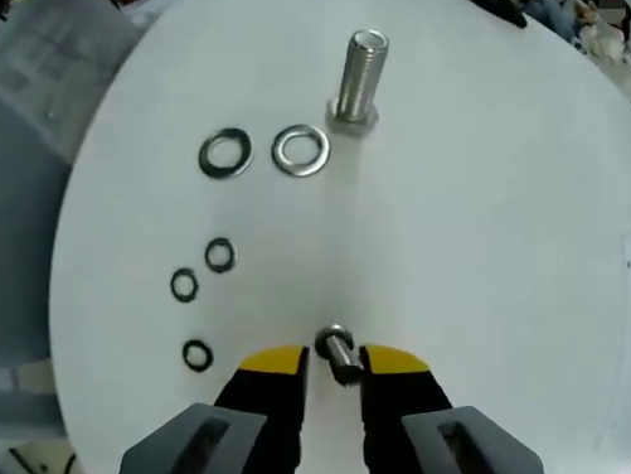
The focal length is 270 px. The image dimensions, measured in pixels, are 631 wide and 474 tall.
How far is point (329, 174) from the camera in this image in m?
0.149

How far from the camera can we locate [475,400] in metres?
0.122

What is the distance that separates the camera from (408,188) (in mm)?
149

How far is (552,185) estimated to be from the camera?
0.157 meters

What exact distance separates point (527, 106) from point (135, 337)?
1.207 ft

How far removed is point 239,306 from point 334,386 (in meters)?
0.065

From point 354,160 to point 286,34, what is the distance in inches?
5.43

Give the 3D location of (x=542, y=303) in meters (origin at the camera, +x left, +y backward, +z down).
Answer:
(-0.161, -0.136, 0.049)

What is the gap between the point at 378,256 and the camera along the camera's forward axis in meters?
0.140

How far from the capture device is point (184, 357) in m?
0.124

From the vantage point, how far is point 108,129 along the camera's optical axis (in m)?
0.156

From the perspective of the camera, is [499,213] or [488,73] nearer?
[499,213]

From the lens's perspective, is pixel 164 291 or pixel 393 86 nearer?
pixel 164 291

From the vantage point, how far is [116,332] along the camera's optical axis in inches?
4.90

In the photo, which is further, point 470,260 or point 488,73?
point 488,73

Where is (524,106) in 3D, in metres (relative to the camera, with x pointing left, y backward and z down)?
(-0.200, -0.175, -0.125)

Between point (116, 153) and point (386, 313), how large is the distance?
0.212 meters
